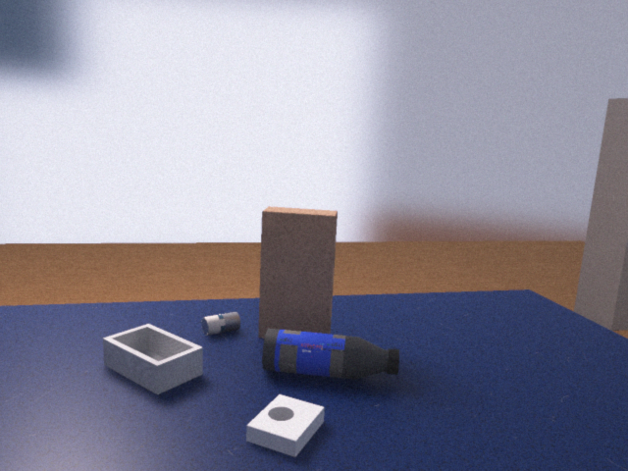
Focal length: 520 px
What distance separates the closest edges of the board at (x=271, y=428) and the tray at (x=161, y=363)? 11.8 cm
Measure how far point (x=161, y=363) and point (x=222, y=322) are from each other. 17.0 cm
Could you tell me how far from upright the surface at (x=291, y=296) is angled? 0°
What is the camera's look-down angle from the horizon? 12°
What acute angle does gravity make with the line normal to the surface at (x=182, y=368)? 90°
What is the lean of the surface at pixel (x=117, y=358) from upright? 0°
